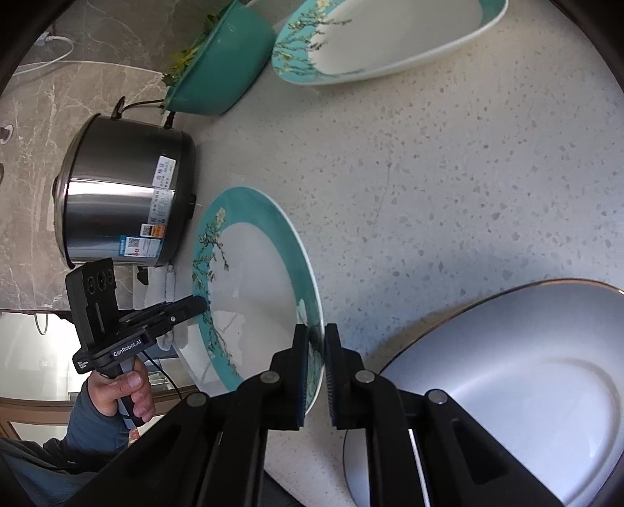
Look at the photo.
**Question:** The surface at x=323, y=292 is it farther from camera than the cooker seen at x=125, y=203? (yes/no)
**Answer:** no

**Question:** The surface at x=473, y=224 is it farther from camera than the surface at x=182, y=157? (yes/no)
**Answer:** no

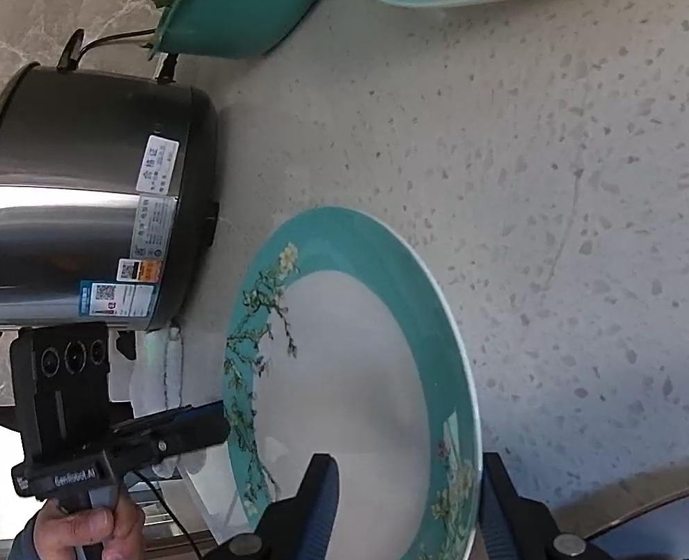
**Question:** The surface at x=557, y=373 is it farther from camera than the surface at x=402, y=99? (yes/no)
**Answer:** no

**Question:** The surface at x=236, y=139 is it farther from camera than the surface at x=410, y=406? (yes/no)
**Answer:** yes

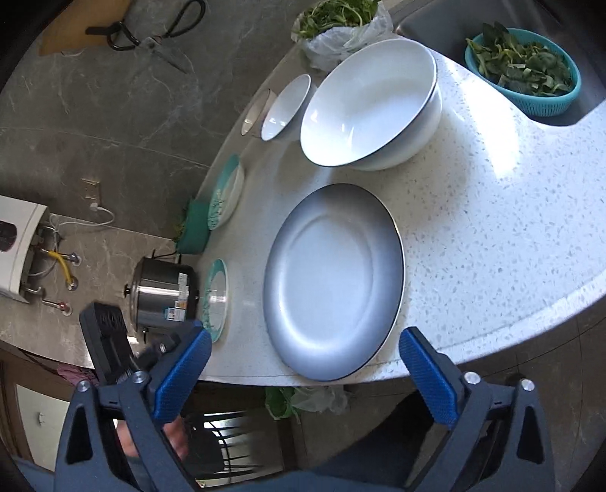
**Question:** The smaller white bowl seen at x=288, y=108 is it farther from camera than the surface at x=263, y=190? (yes/no)
**Answer:** no

**Question:** The surface at x=466, y=359 is it farther from camera than the big white bowl seen at x=371, y=106? (yes/no)
**Answer:** no

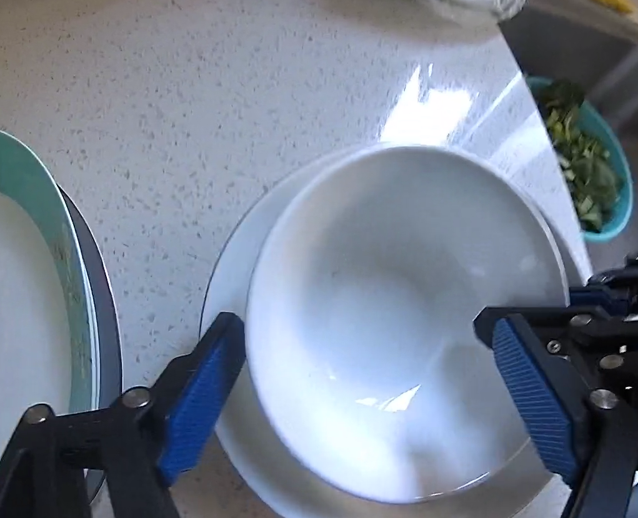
**Question:** The plate seen at x=317, y=498 is it farther from camera than the white bowl seen at x=398, y=317? (yes/no)
**Answer:** no

**Question:** The surface at x=361, y=495 is it farther from camera than the surface at x=262, y=34? (yes/no)
**Answer:** no

